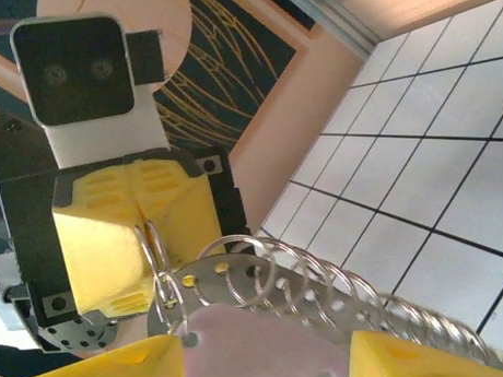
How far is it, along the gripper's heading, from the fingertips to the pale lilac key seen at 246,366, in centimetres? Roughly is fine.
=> 1 cm
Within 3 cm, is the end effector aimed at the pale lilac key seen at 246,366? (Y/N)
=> Y
